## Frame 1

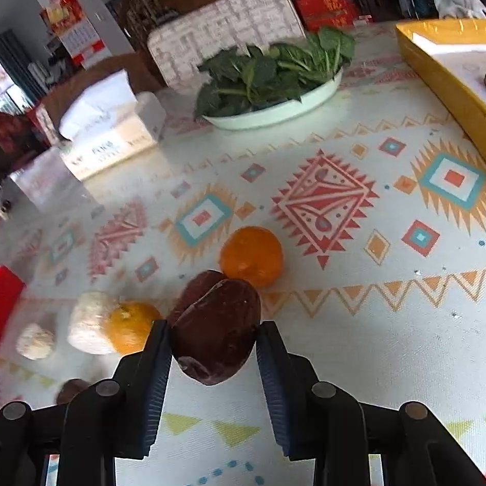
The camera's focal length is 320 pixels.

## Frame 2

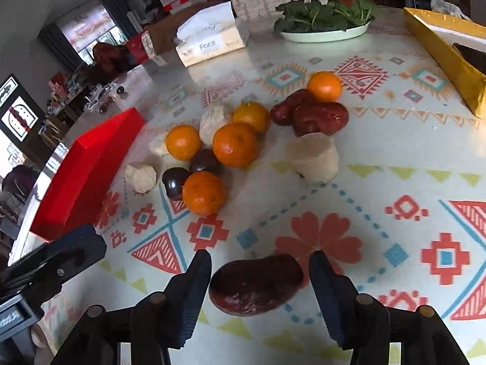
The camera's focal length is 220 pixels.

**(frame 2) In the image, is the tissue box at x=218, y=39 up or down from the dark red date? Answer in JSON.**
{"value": "up"}

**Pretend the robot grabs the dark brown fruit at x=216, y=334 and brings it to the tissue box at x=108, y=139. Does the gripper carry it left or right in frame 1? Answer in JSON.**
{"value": "left"}

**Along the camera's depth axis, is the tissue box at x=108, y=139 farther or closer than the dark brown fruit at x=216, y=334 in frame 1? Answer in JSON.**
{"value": "farther"}

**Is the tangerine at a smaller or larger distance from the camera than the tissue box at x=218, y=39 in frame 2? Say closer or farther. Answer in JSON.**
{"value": "closer"}

